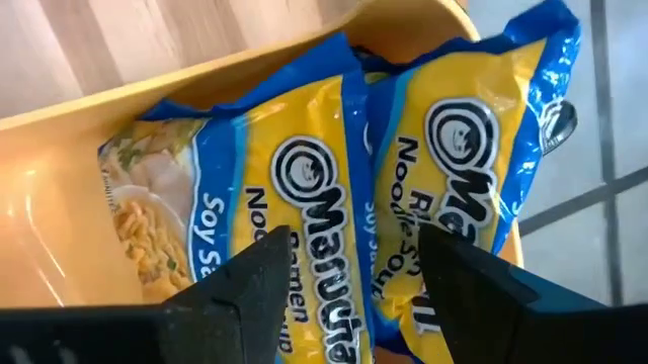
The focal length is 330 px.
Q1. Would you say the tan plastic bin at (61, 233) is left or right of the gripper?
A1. Left for the tan plastic bin at (61, 233).

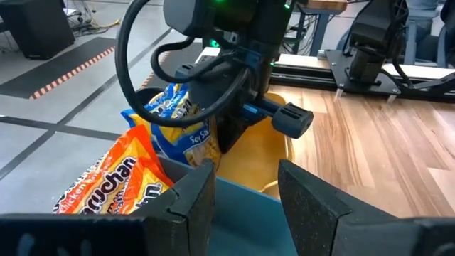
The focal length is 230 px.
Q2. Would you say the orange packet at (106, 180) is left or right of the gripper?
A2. Left for the orange packet at (106, 180).

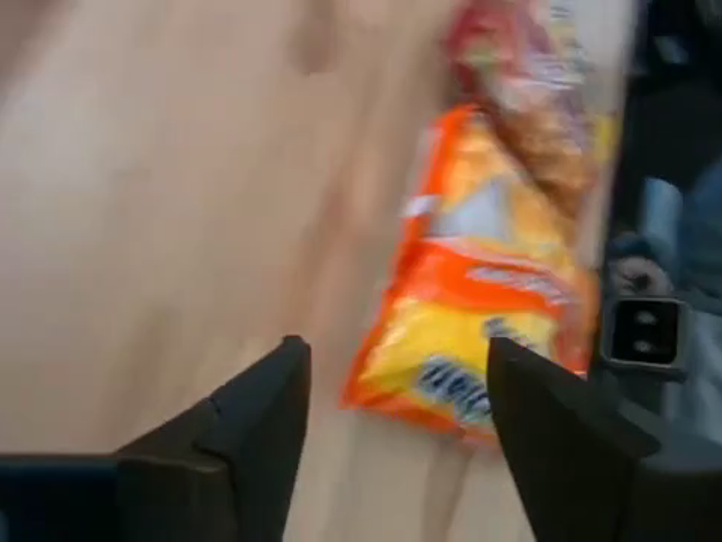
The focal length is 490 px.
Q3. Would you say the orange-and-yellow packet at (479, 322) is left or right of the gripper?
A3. Right for the orange-and-yellow packet at (479, 322).

